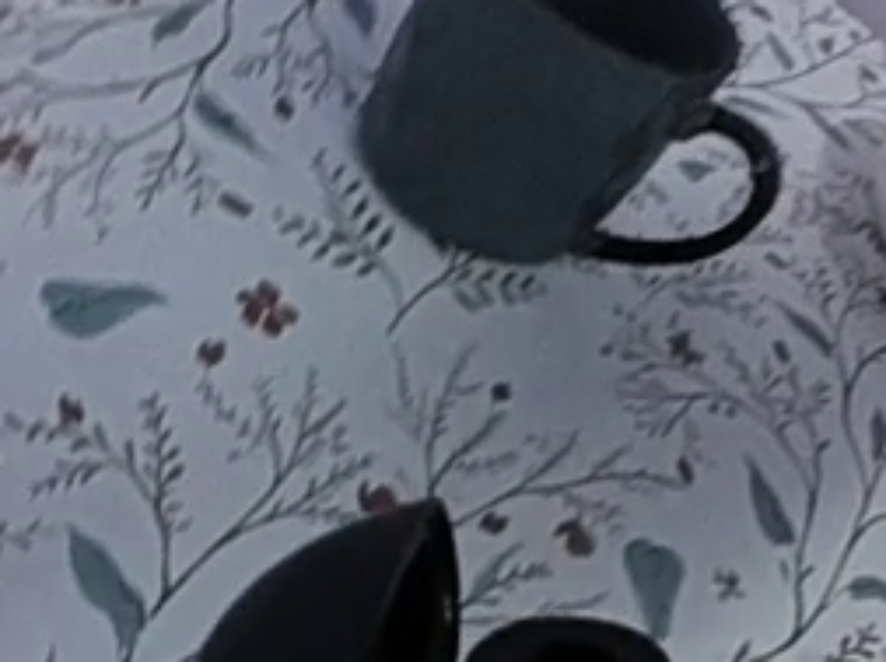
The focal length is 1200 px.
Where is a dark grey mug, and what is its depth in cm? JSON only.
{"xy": [562, 50], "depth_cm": 29.7}
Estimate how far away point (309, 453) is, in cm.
28.4
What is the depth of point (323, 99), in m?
0.370
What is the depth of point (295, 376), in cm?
29.6
